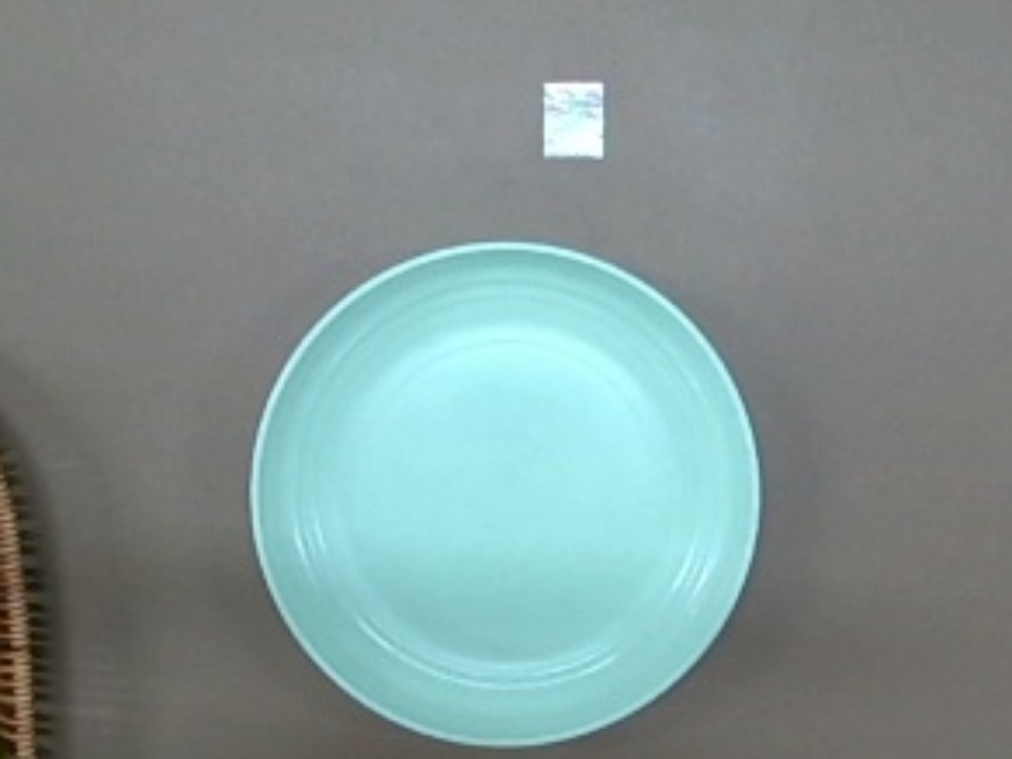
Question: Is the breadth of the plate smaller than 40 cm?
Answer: Yes

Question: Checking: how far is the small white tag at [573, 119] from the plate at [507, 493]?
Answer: I get 15.2 cm.

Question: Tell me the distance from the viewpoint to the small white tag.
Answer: It's about 53.6 cm away.

